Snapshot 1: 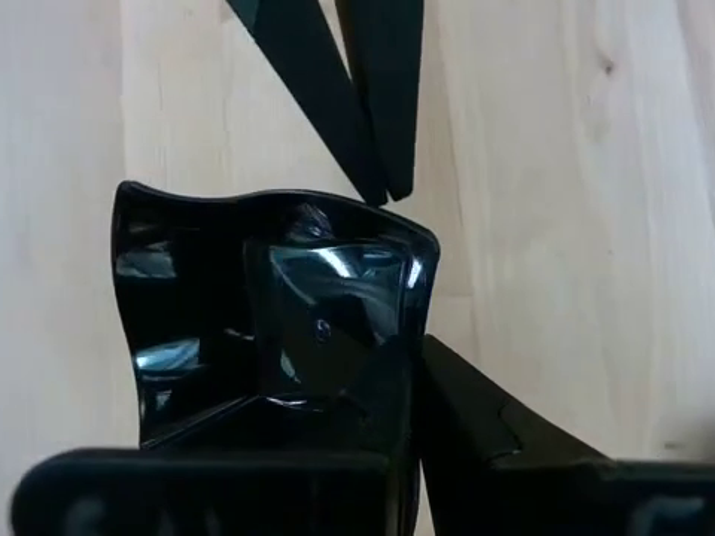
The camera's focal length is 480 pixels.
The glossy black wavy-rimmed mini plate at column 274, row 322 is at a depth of 125 mm.
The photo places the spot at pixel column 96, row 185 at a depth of 207 mm.
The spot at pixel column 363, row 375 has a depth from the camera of 81 mm.
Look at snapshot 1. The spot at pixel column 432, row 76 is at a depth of 199 mm.
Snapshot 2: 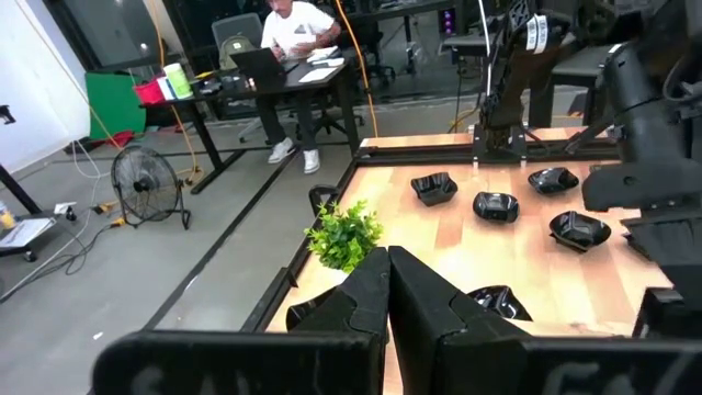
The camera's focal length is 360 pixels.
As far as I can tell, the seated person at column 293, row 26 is 2408 mm from the camera.
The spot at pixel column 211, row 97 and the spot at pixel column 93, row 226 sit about 1348 mm from each other.
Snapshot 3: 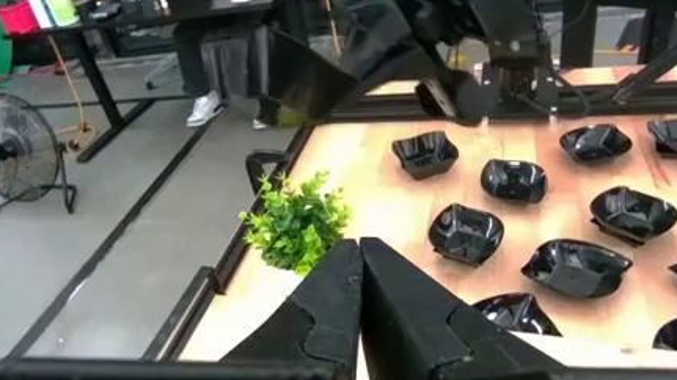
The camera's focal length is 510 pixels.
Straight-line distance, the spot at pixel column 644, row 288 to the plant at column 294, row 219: 378 mm.
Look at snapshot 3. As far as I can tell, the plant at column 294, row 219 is 549 mm from the camera.
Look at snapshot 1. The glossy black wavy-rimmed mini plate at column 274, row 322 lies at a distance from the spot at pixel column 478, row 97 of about 130 mm.
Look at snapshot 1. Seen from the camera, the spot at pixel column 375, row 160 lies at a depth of 87 mm.
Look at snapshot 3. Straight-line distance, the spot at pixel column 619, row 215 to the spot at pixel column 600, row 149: 170 mm.
